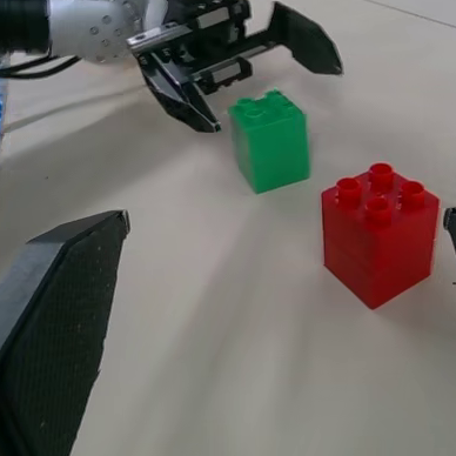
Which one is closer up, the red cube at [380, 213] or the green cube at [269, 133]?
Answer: the red cube
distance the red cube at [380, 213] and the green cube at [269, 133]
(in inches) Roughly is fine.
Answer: 4 inches
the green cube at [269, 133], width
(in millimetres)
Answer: 39 millimetres
